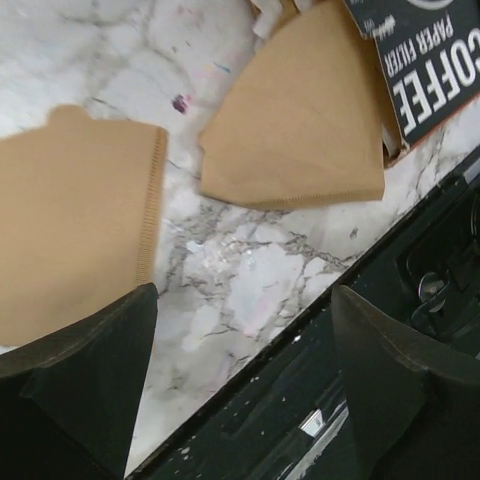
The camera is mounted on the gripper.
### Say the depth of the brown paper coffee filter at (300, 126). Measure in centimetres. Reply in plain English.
Looks like 22.2 centimetres.

